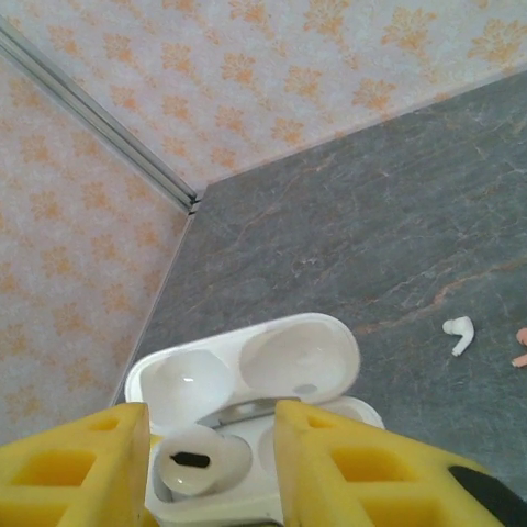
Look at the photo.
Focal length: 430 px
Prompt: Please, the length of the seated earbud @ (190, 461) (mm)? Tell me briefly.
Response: Along its longest axis, the seated earbud @ (190, 461) measures 22 millimetres.

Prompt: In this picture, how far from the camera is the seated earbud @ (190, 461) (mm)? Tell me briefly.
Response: The estimated depth of the seated earbud @ (190, 461) from the camera is 101 millimetres.

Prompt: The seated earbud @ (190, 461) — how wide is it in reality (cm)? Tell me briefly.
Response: The seated earbud @ (190, 461) measures 1.5 centimetres across.

